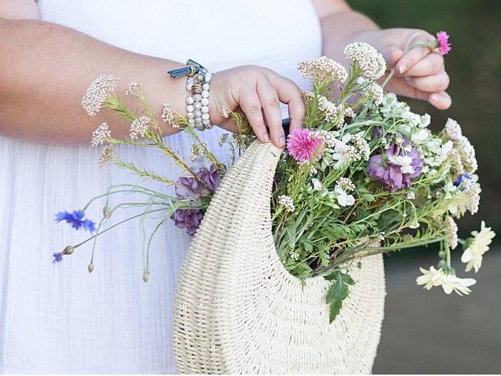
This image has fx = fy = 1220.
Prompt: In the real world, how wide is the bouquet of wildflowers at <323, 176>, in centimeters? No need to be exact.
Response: 41 centimeters

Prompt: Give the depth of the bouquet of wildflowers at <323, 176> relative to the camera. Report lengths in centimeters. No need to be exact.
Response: 131 centimeters

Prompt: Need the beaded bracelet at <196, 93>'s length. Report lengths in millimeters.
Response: 75 millimeters

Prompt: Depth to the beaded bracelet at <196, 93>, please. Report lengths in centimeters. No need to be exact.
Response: 128 centimeters

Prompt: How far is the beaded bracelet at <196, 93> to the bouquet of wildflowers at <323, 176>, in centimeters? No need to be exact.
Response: 16 centimeters

